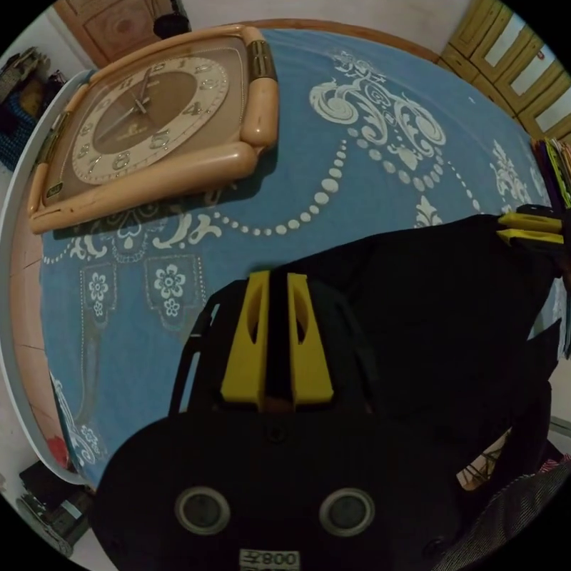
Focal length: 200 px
- Camera distance of the blue patterned bedspread located at <330, 148>?
(A) 25.2 centimeters
(B) 38.2 centimeters
- A
- What's the distance to pixel <114, 370> from the camera position?
(A) 22.6 centimeters
(B) 33.6 centimeters
(C) 74.0 centimeters
(D) 49.8 centimeters
- A
- Depth reading at pixel <188, 205>?
(A) 36.2 centimeters
(B) 23.8 centimeters
(C) 55.2 centimeters
(D) 84.0 centimeters
- B
- Let me know the depth of pixel <405, 171>.
(A) 25.6 centimeters
(B) 52.5 centimeters
(C) 12.5 centimeters
(D) 6.1 centimeters
- A
- Please report the distance between the lens and pixel <398, 160>.
(A) 13.0 centimeters
(B) 6.5 centimeters
(C) 25.7 centimeters
(D) 51.0 centimeters
- C
- i need the depth for pixel <143, 141>
(A) 20.0 centimeters
(B) 13.7 centimeters
- A
